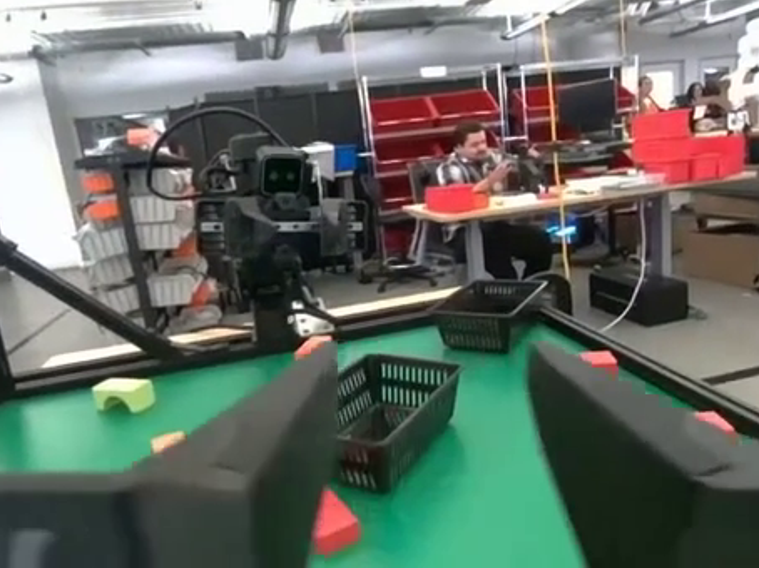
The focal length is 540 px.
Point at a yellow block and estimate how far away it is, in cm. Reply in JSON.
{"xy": [131, 391], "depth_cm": 60.4}
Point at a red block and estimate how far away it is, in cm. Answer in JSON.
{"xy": [338, 532], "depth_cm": 35.9}
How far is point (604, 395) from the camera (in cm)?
7.8
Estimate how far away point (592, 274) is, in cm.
345.3
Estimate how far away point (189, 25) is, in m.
4.761
